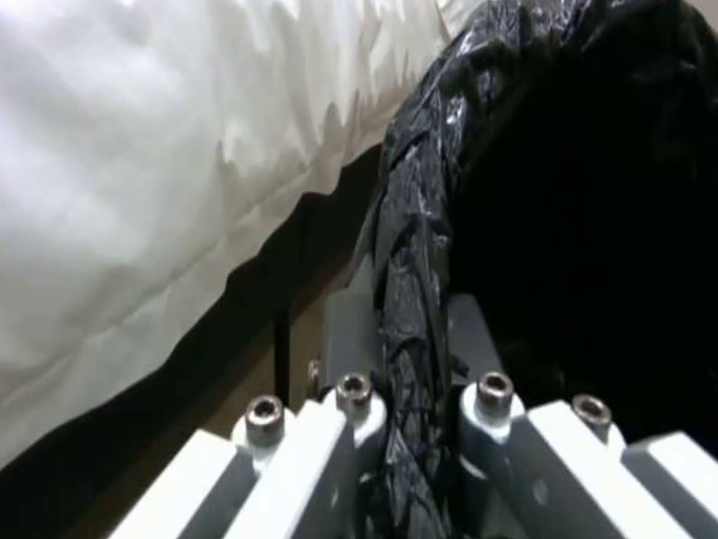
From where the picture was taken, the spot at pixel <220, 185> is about 32 cm away.
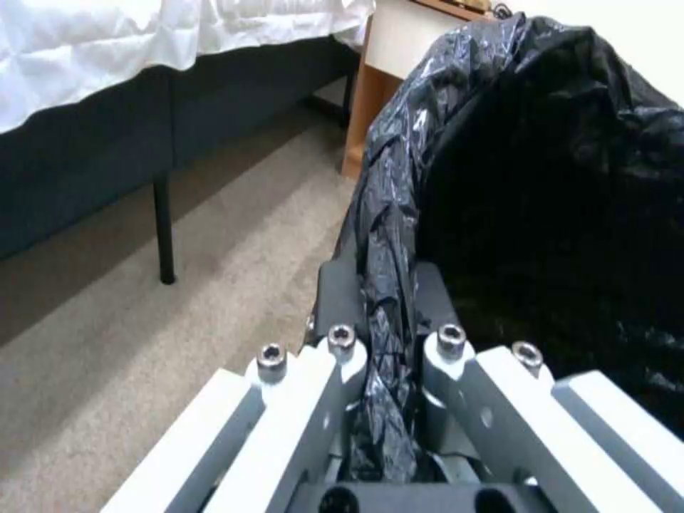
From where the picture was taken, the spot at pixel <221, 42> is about 50 cm away.
